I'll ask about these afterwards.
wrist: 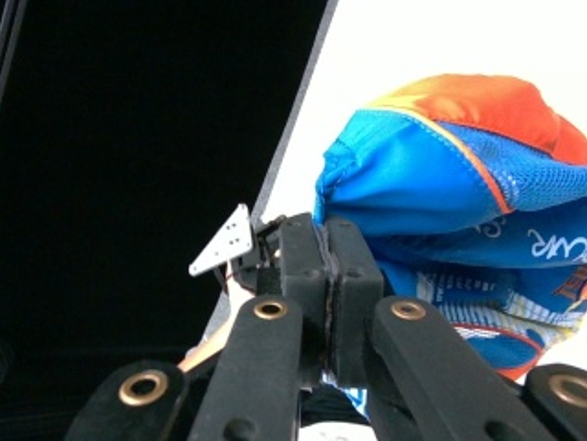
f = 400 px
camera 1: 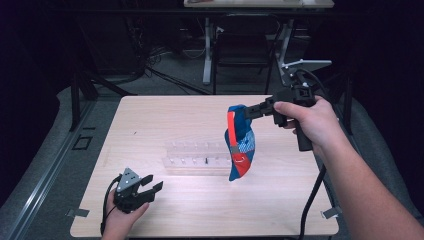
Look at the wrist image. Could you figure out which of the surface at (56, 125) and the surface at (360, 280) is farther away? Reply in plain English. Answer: That's the surface at (56, 125).
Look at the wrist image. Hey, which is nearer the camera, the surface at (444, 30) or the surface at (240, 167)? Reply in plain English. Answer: The surface at (444, 30), I think.
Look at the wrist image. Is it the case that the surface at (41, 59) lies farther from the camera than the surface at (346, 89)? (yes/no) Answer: yes
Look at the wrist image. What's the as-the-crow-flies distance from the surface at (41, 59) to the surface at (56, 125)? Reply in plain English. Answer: They're about 16.4 cm apart.
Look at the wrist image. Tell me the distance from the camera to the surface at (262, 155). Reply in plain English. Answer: Roughly 141.8 cm.
